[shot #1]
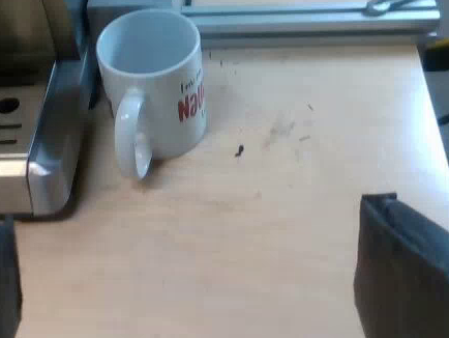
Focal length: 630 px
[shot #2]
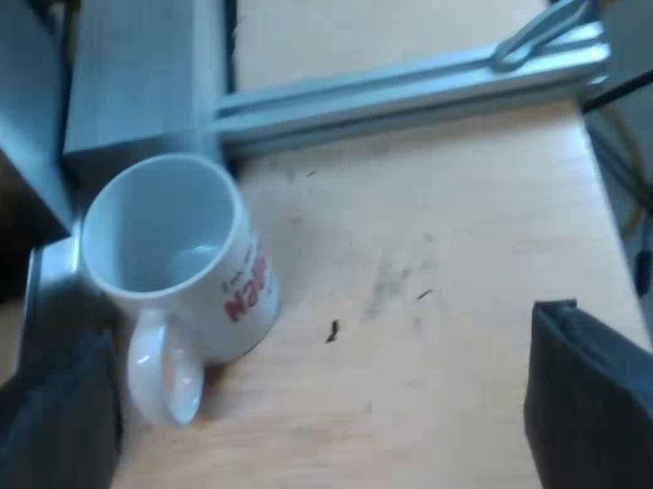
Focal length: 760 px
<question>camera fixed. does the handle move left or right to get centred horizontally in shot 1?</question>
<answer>Right</answer>
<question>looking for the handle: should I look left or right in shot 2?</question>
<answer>Left</answer>
